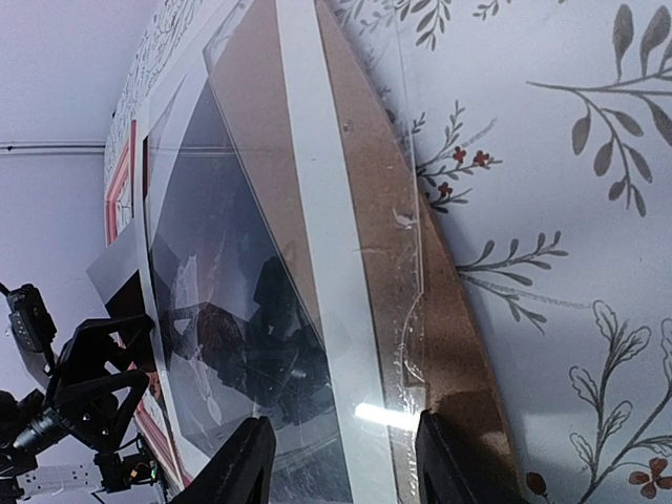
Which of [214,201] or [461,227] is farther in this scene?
[214,201]

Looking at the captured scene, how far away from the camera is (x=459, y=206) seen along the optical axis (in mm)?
89

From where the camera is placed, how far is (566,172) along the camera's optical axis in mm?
68

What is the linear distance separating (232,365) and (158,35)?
1.251 ft

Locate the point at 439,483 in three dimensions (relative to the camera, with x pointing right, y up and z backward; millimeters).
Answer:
(25, -57, -72)

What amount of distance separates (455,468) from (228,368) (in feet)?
0.538

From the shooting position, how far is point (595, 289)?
2.53 inches

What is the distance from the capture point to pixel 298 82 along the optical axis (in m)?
0.131

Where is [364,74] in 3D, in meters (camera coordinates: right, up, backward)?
(0.009, 0.058, -0.108)

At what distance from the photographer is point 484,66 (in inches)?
3.11

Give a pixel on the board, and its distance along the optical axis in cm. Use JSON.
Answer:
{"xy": [462, 348], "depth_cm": 8.8}

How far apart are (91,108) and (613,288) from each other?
871mm

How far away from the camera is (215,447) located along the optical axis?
0.782 feet

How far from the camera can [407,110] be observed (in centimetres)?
9.9

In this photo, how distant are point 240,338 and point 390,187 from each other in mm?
122

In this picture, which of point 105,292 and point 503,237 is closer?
point 503,237

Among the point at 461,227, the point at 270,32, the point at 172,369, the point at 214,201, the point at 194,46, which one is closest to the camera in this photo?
the point at 461,227

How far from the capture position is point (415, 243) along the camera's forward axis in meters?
0.097
